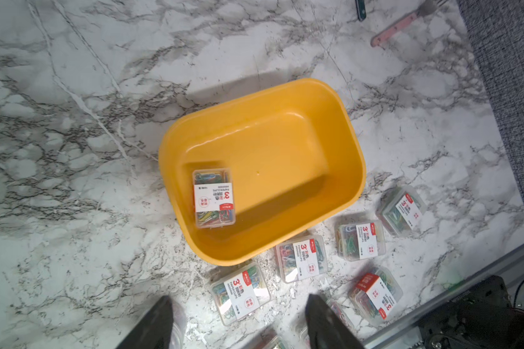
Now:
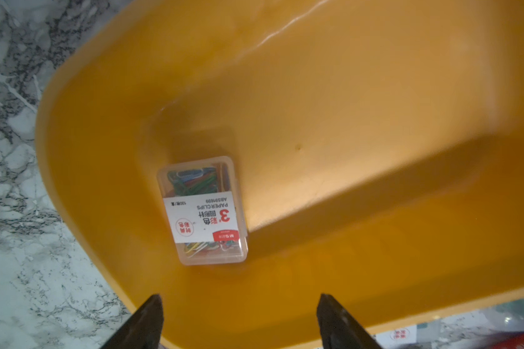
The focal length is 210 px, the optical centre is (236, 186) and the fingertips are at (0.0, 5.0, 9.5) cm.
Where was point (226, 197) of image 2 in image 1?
[228, 185]
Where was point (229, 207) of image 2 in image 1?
[229, 191]
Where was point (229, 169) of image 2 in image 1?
[228, 174]
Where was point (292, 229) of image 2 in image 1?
[255, 215]
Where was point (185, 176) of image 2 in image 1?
[205, 177]
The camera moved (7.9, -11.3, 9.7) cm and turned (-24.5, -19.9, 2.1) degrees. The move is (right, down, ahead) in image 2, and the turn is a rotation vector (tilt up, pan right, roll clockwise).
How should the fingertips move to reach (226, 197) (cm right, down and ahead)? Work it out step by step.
Same point in image 1: (228, 185)
Lens distortion: small
With the camera's turn undone = (228, 185) rotated by (24.5, 19.9, -2.1) degrees = (306, 84)
Shift in y = 84 - 197 = -113 px
Pixels from centre = 84 - 186 = -102 px
Depth = (focal length * move down - pixels from centre * move ahead) / shift = (210 * (-11.3) - (-102) * 9.7) / (-113) = (-2373 - (-989.4)) / (-113) = -1383.6 / (-113) = 12.2 cm
Right of the camera = (x - centre x) * depth / focal length = (226 - 236) * 12.2 / 210 = -0.6 cm
Down from the camera = (y - centre y) * depth / focal length = (197 - 186) * 12.2 / 210 = 0.6 cm
From the fingertips = (right, down, depth) - fingertips = (-0.6, 0.6, 12.2) - (0.0, 5.0, 9.5) = (-0.6, -4.4, 2.7) cm
Between the fingers? no
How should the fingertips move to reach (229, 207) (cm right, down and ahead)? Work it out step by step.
Same point in image 1: (229, 191)
Lens distortion: small
With the camera's turn undone = (229, 191) rotated by (24.5, 19.9, -2.1) degrees = (307, 92)
Shift in y = 92 - 207 = -115 px
Pixels from centre = 92 - 186 = -94 px
Depth = (focal length * move down - pixels from centre * move ahead) / shift = (210 * (-11.3) - (-94) * 9.7) / (-115) = (-2373 - (-911.8)) / (-115) = -1461.2 / (-115) = 12.7 cm
Right of the camera = (x - centre x) * depth / focal length = (229 - 236) * 12.7 / 210 = -0.4 cm
Down from the camera = (y - centre y) * depth / focal length = (207 - 186) * 12.7 / 210 = 1.3 cm
From the fingertips = (right, down, depth) - fingertips = (-0.4, 1.3, 12.7) - (0.0, 5.0, 9.5) = (-0.4, -3.7, 3.2) cm
Between the fingers? no
